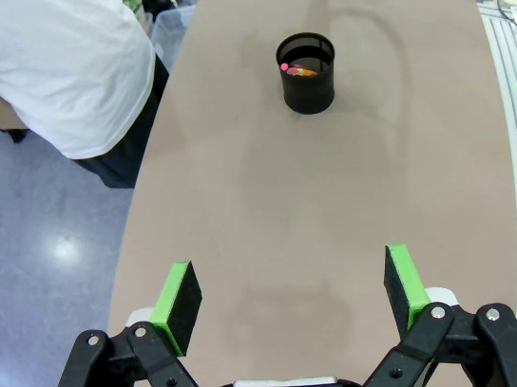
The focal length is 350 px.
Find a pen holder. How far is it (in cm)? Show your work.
Pixel: (306, 54)
Endpoints: (305, 32), (305, 113)
Span in pixels = 113 - 32 = 81 px
Actual span ≈ 12.4 cm
Distance = focal length * actual span / span in pixels = 350 * 12.4 / 81 = 53.6 cm
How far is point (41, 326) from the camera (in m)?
1.35
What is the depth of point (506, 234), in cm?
43.4
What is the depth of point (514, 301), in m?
0.40
